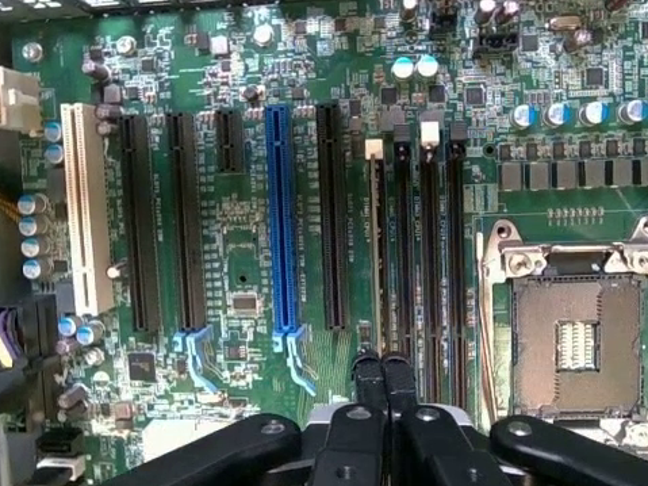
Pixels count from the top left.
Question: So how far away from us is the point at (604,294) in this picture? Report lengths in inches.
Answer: The estimated depth of the point at (604,294) from the camera is 8.2 inches.

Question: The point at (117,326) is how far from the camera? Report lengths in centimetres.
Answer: The distance between the lens and the point at (117,326) is 23.5 centimetres.

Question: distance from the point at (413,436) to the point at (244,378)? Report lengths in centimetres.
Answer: In the real scene, the point at (413,436) and the point at (244,378) are separated by 13.8 centimetres, point to point.

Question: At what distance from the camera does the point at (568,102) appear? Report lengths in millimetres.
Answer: The distance between the lens and the point at (568,102) is 203 millimetres.

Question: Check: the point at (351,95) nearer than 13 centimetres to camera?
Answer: no

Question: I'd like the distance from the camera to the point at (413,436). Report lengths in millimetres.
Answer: The distance from the camera to the point at (413,436) is 105 millimetres.

